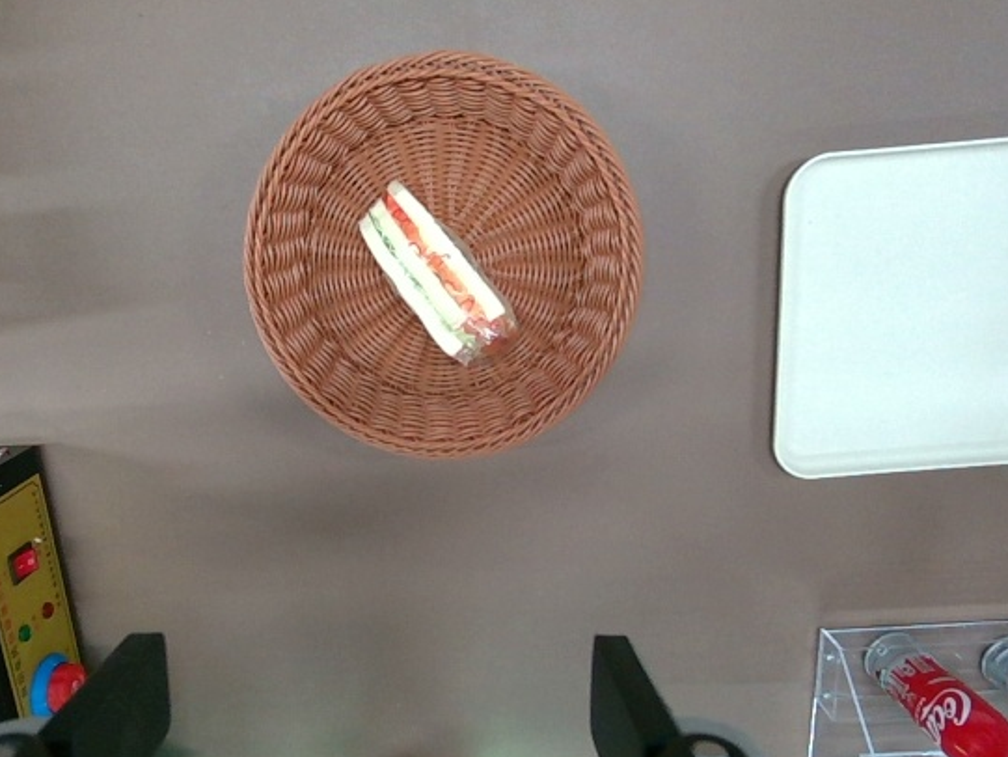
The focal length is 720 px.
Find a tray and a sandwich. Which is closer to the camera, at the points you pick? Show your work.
Tray: pixel (900, 312), depth ≈ 58.7 cm
Sandwich: pixel (435, 273), depth ≈ 49.4 cm
Depths: 49.4 < 58.7
Closer to the camera: sandwich
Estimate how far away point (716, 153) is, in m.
0.559
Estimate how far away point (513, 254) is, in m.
0.563
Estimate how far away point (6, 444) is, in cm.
63.5
